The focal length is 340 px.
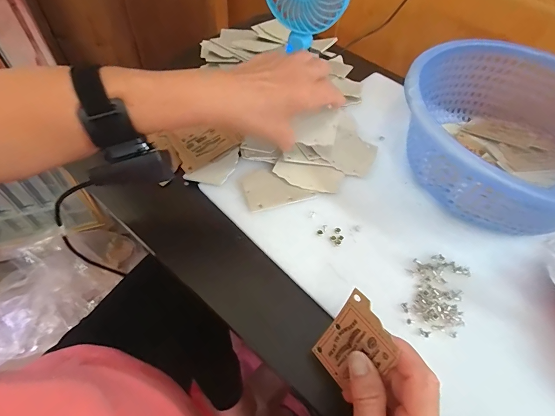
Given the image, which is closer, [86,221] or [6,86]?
[6,86]

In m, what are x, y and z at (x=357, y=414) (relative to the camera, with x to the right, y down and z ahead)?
(0.056, 0.144, 0.234)

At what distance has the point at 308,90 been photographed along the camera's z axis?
0.32 metres

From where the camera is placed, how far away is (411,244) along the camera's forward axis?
0.38m

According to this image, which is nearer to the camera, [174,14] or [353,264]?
[353,264]

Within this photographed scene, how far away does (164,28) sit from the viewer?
2.587 feet

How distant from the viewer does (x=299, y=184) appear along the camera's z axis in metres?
0.41

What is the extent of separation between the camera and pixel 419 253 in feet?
1.22

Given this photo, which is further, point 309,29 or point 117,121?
point 309,29

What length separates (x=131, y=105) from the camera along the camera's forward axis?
0.28 meters

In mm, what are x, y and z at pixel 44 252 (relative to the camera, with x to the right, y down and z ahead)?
(-609, 115, 881)

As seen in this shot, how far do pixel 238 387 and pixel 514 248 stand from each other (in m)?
0.62

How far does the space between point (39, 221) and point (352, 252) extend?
40.65 inches

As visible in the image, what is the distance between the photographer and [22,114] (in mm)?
255

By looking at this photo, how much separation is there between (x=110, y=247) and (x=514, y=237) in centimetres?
102.5

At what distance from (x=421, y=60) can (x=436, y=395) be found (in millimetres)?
359

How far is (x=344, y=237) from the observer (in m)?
0.38

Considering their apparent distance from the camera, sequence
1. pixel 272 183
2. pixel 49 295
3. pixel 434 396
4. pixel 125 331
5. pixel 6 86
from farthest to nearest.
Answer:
pixel 49 295 → pixel 125 331 → pixel 272 183 → pixel 6 86 → pixel 434 396

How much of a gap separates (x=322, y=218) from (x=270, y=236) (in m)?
0.06

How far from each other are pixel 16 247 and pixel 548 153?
3.595 ft

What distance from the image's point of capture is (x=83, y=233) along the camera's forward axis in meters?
0.99

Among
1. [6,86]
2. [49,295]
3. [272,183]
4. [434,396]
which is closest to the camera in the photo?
[434,396]

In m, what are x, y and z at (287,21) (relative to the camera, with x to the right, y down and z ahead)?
(0.012, -0.230, 0.415)
